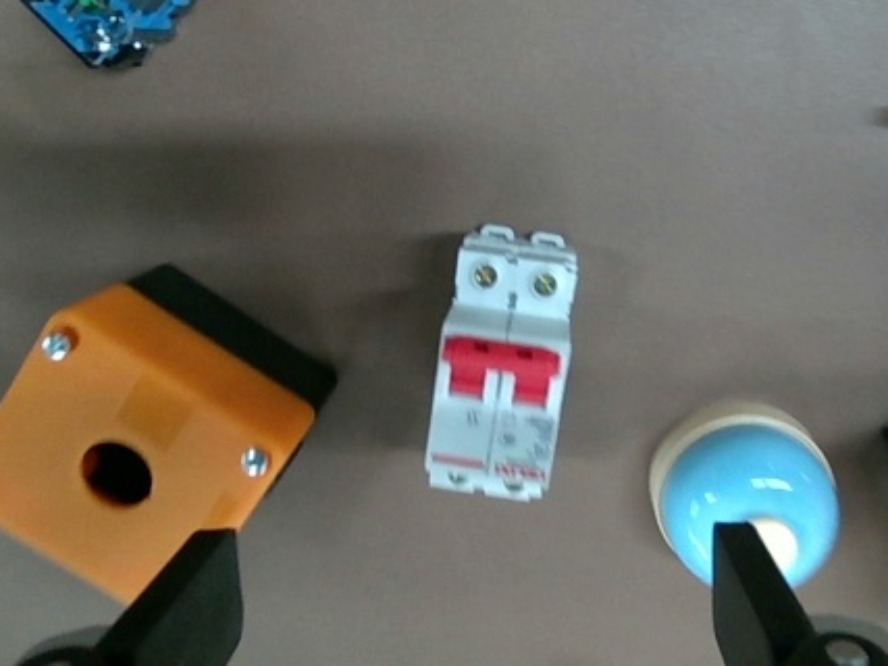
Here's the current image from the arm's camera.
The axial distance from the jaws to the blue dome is 86 mm.
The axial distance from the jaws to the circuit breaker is 54 mm.
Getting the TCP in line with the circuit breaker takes 5 mm to the right and 22 mm up.
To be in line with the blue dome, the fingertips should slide 80 mm to the right.
